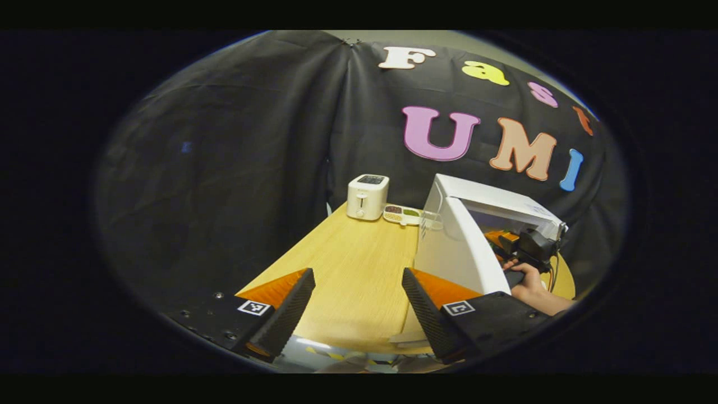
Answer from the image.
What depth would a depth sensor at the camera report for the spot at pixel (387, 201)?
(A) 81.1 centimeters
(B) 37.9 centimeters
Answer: A
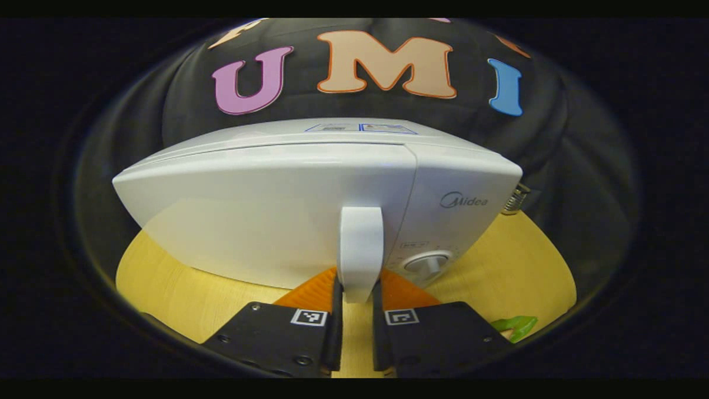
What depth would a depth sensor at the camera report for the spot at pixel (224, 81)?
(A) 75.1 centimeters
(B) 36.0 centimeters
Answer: B
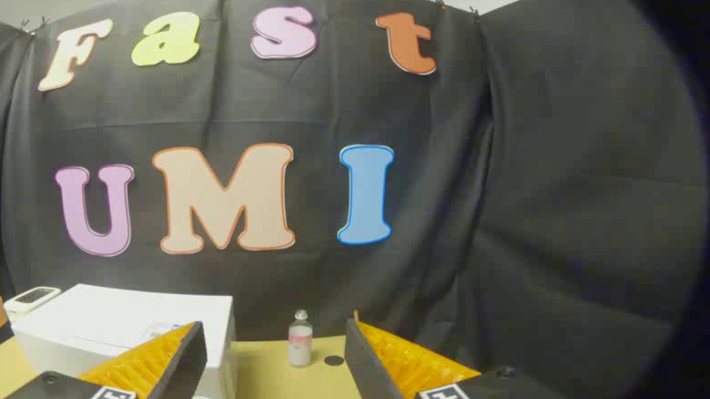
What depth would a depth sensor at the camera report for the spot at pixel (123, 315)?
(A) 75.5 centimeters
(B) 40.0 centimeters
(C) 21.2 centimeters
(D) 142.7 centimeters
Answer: B
